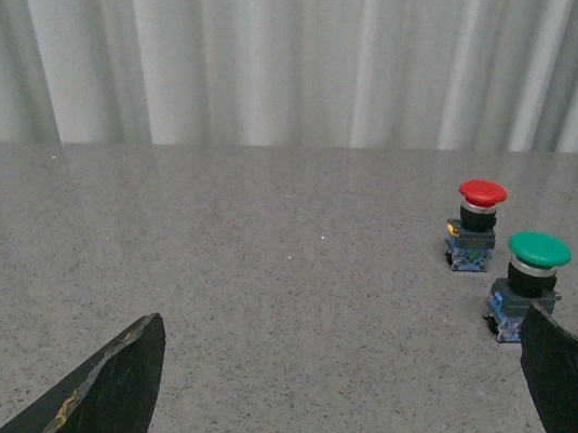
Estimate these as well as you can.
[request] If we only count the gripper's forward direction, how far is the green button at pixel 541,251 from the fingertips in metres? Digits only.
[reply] 0.157
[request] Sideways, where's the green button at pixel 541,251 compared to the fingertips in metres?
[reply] 0.151 right
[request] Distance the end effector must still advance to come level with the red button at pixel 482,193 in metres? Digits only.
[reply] 0.242
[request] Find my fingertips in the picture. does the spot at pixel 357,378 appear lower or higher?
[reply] lower
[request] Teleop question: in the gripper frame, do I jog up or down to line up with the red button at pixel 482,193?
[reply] down
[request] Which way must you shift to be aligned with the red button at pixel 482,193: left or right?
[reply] right
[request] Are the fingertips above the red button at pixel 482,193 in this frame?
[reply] no
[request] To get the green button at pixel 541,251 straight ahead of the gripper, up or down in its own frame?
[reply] down
